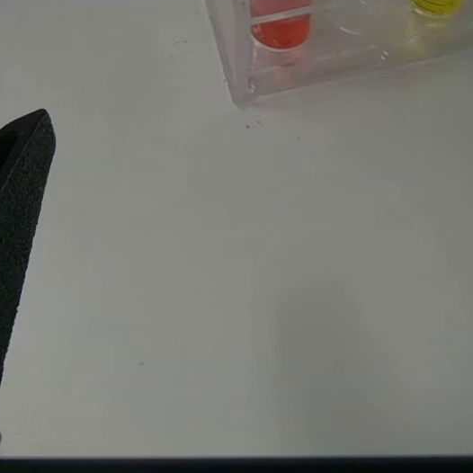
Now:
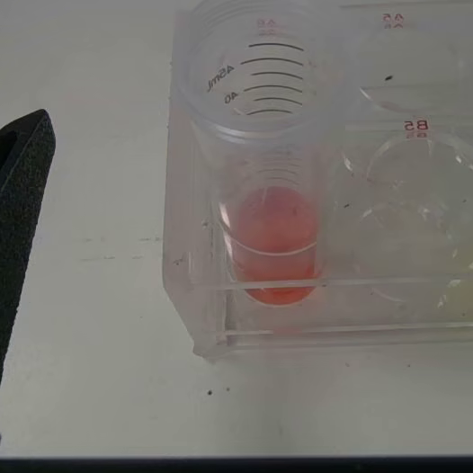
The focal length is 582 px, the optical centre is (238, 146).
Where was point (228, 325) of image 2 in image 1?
[250, 78]
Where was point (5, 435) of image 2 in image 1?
[118, 178]
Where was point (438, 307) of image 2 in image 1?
[383, 46]
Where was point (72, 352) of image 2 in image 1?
[147, 121]
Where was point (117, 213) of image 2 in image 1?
[149, 28]
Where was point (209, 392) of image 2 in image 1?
[247, 125]
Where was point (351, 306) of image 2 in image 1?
[328, 55]
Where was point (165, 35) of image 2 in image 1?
out of view
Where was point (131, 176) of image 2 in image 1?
[152, 1]
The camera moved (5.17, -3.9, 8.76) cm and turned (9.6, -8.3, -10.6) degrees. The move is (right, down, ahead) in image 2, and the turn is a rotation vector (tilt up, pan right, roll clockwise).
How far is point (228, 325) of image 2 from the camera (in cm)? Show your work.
Same point in image 1: (250, 78)
Lens distortion: small
With the camera's turn undone = (250, 78) rotated by (-9.6, 8.3, 10.6) degrees = (338, 186)
Disparity in y = 186 - 325 = -139 px
Pixels from centre = 186 - 146 = 40 px
Depth = (focal length · move down - pixels from centre · move ahead) / disparity = (582 · (-3.9) - 40 · 8.76) / (-139) = (-2269.8 - 350.4) / (-139) = -2620.2 / (-139) = 18.9 cm
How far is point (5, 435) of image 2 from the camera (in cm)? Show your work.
Same point in image 1: (118, 178)
Lens distortion: small
With the camera's turn undone = (118, 178) rotated by (-9.6, 8.3, 10.6) degrees = (189, 260)
Disparity in x = 189 - 5 = 184 px
Pixels from centre = 189 - 238 = -49 px
Depth = (focal length · move right - pixels from centre · move ahead) / disparity = (582 · 5.17 - (-49) · 8.76) / 184 = (3008.94 - (-429.24)) / 184 = 3438.18 / 184 = 18.7 cm
